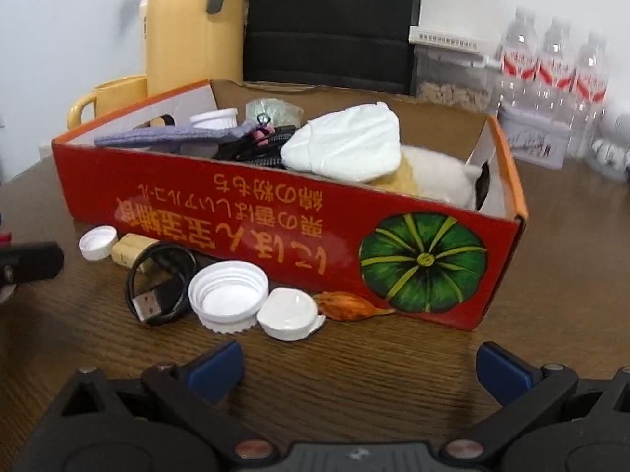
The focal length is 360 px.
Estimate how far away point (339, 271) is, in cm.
17.9
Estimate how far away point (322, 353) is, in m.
0.164
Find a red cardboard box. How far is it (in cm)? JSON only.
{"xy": [288, 220], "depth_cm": 16.8}
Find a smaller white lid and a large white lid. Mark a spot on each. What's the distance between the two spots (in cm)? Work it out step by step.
Smaller white lid: at (290, 313), depth ~ 16.6 cm
Large white lid: at (227, 295), depth ~ 16.6 cm
Gap in the image plane ~ 3.3 cm
Depth gap = 16.6 - 16.6 = 0.0 cm
Straight-line distance = sqrt(gap in the image plane**2 + depth gap**2) = sqrt(3.3**2 + 0.0**2) = 3.3 cm
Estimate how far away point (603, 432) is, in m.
0.052
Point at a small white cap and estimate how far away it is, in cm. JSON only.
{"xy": [98, 242], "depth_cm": 19.5}
